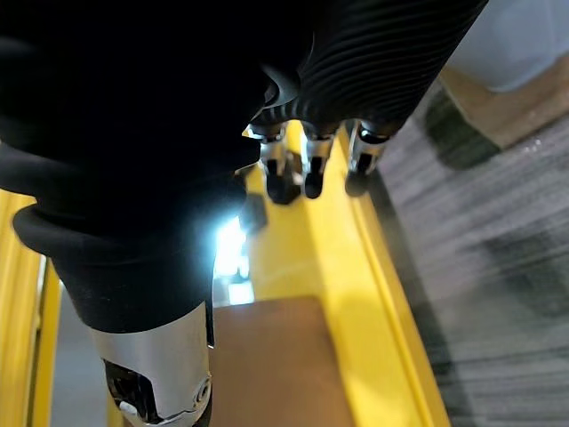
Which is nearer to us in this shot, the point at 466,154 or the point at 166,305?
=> the point at 166,305
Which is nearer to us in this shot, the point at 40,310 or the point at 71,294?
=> the point at 71,294
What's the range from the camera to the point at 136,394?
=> about 76 mm
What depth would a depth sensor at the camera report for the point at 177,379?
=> about 80 mm
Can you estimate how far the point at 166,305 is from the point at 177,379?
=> about 29 mm
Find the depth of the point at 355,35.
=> about 66 mm
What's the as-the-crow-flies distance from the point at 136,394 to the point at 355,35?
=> about 112 mm
